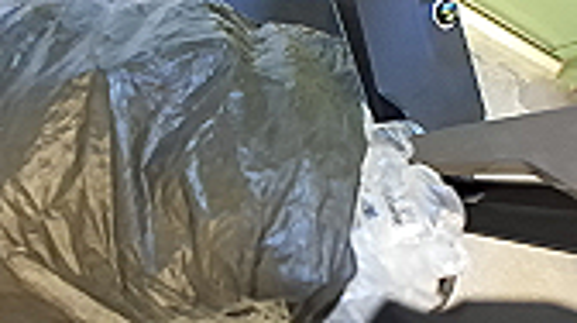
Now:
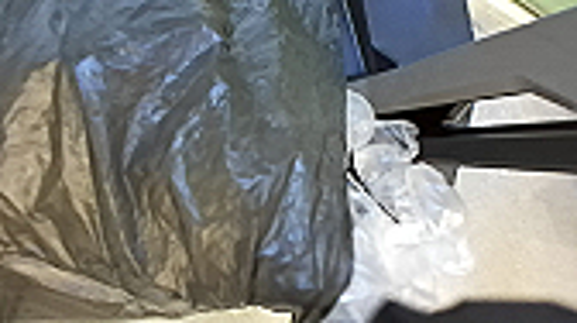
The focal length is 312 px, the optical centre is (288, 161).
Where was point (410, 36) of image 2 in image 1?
[414, 81]
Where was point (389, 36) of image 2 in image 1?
[394, 82]
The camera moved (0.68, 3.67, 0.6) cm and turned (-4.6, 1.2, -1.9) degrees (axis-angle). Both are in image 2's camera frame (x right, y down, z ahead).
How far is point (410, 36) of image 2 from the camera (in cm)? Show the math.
Same point in image 1: (414, 81)
Lens distortion: small
With the camera's turn undone = (414, 81) rotated by (4.6, -1.2, 1.9) degrees = (412, 59)
Parallax in y = 59 - 36 = 23 px
Pixels from centre = 59 - 161 = -102 px
Depth = (focal length * move down - pixels from centre * move ahead) / parallax = (312 * 3.67 - (-102) * 0.6) / 23 = (1145.04 - (-61.2)) / 23 = 1206.24 / 23 = 52.4 cm
